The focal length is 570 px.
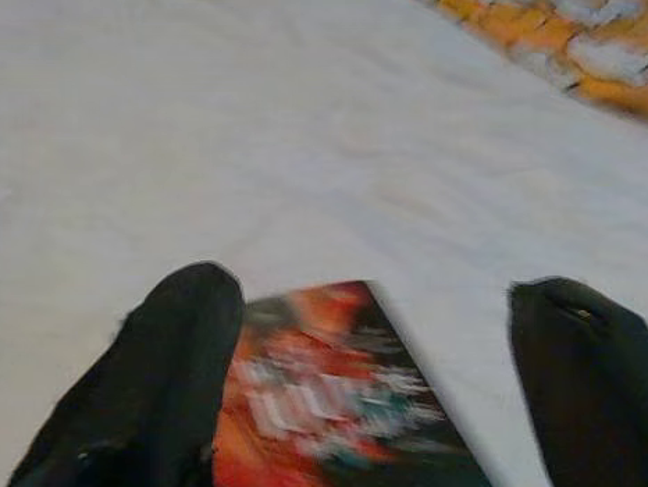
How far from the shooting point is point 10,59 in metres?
0.561

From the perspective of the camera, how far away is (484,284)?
1.285 feet

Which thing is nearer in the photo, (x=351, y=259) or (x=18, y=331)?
(x=18, y=331)

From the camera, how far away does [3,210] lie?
0.371m

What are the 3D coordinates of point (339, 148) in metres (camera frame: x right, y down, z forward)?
(0.015, -0.085, 0.511)

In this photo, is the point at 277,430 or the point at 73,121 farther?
the point at 73,121

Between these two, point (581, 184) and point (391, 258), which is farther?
point (581, 184)

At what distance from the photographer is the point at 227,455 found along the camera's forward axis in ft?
0.827

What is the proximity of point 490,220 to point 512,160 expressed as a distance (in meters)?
0.117

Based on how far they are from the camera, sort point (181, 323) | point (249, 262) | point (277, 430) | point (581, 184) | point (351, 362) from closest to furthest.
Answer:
point (181, 323)
point (277, 430)
point (351, 362)
point (249, 262)
point (581, 184)

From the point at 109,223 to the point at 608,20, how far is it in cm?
97.1

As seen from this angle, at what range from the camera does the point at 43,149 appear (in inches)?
17.28

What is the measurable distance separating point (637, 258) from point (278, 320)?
0.307m

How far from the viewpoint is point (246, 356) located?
29.5cm

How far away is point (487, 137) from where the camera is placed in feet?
1.889

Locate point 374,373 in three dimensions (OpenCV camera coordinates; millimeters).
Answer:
(27, 69, 296)

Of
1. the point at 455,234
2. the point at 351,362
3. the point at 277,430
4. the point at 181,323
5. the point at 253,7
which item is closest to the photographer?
the point at 181,323

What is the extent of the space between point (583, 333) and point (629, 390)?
0.45 inches

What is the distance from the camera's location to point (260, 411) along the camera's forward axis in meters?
0.271

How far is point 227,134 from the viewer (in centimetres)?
50.1

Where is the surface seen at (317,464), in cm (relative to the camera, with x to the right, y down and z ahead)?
(-0.3, 10.0, 25.4)

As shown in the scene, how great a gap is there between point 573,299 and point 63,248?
0.332m
